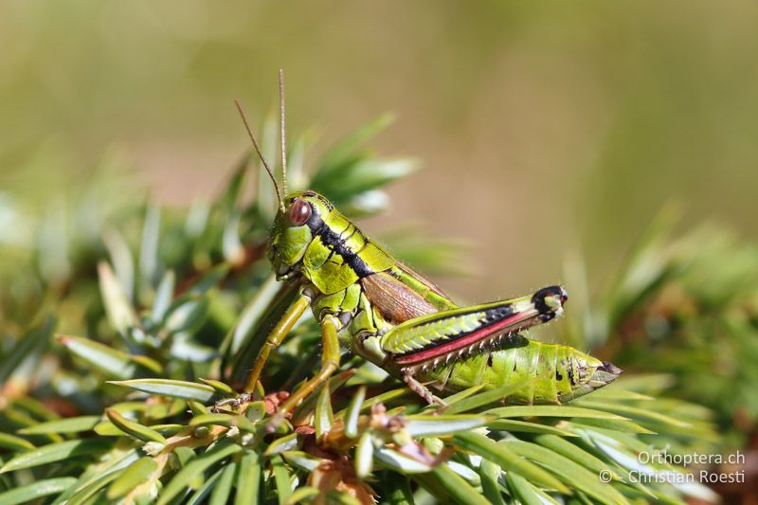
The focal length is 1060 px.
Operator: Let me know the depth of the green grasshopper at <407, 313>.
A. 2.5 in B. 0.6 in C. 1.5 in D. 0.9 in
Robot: A.
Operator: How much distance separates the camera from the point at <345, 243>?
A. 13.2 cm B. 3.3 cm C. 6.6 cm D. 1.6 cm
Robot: C.
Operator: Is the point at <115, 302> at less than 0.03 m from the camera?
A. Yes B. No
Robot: B.
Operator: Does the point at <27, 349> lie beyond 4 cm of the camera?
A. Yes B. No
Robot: A.
